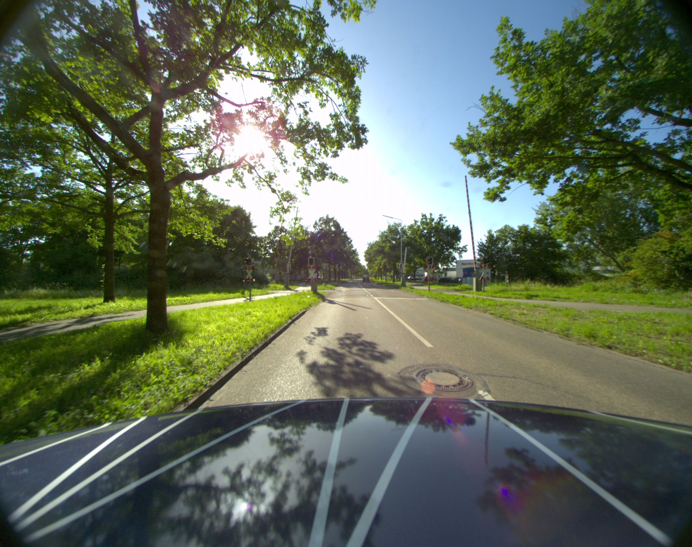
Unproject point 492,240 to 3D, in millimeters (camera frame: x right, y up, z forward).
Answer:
(21952, 5362, 36815)

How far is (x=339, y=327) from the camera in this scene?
750cm

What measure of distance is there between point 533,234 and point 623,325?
3497 cm

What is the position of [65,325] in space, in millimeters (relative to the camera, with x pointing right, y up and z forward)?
(-9037, -1583, 7791)

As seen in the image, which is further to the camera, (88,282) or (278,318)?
(88,282)

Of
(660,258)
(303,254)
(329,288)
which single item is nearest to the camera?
(660,258)

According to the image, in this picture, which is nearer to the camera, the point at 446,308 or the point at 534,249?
the point at 446,308

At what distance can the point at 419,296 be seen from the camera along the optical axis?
17507 mm

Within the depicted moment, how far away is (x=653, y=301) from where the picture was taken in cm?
1197

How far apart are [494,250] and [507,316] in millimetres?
32305

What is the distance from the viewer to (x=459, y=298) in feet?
46.8

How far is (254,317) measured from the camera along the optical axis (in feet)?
27.2

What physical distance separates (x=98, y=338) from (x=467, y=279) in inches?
1331

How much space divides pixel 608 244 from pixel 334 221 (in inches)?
1647

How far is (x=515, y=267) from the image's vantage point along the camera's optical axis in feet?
111

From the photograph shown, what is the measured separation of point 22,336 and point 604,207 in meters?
50.6

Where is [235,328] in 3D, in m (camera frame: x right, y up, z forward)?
(-3.12, -1.45, 6.74)

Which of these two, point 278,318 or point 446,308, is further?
point 446,308

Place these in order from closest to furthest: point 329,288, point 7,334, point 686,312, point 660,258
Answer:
point 7,334 → point 686,312 → point 660,258 → point 329,288

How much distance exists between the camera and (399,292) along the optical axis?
20325 mm

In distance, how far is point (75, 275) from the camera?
1246 inches

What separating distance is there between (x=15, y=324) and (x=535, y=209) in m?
50.9

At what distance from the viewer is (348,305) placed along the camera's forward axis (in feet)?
40.9
